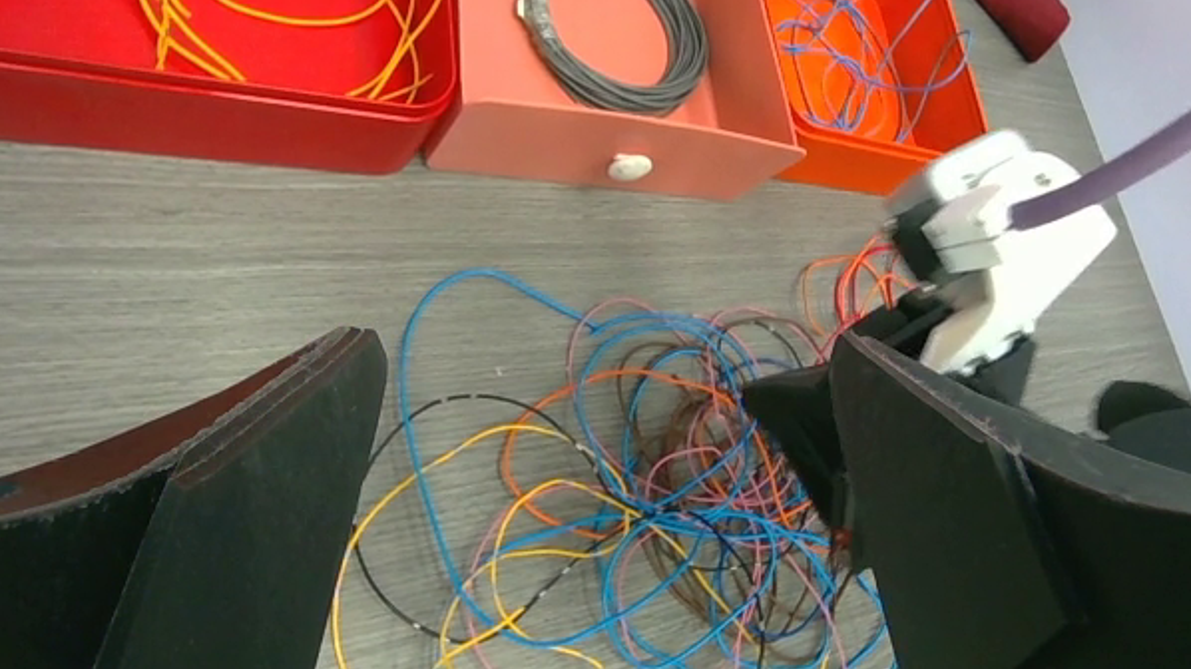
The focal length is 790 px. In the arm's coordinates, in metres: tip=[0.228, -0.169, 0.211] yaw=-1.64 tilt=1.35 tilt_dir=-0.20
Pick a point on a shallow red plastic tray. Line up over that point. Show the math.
Shallow red plastic tray: pixel (287, 104)
Where the gripper would land: (356, 493)
Offset right in the picture ≈ -0.056 m
Offset up in the picture ≈ 0.126 m
Picture right, in the arm's axes = (cos(yaw), sin(yaw)) = (cos(-1.64), sin(-1.64)) = (-0.069, -0.998)
Picture up, in the arm's axes = (-sin(yaw), cos(yaw)) = (0.998, -0.069)
Move = offset right · picture right + offset up · picture up = -0.056 · (-0.069, -0.998) + 0.126 · (0.998, -0.069) = (0.130, 0.047) m
New position = tip + move = (0.228, -0.169) + (0.130, 0.047) = (0.358, -0.122) m
Length of the move = √(0.130² + 0.047²) = 0.138 m
Lined up already (within 0.02 m)? 0.138 ≥ 0.02, so no
